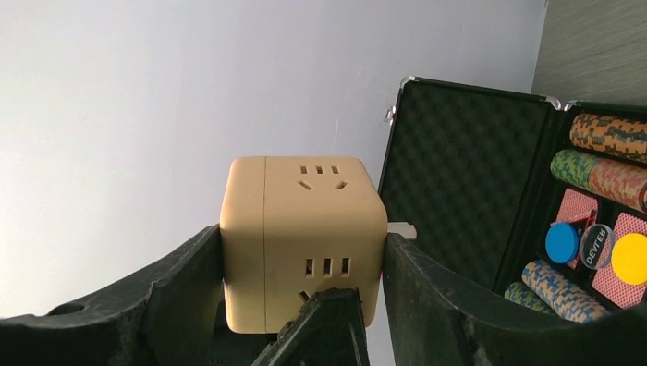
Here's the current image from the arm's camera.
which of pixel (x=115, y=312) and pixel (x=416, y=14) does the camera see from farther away pixel (x=416, y=14)
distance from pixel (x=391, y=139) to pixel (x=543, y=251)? 25.5 centimetres
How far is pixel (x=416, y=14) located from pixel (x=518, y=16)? 18.2 centimetres
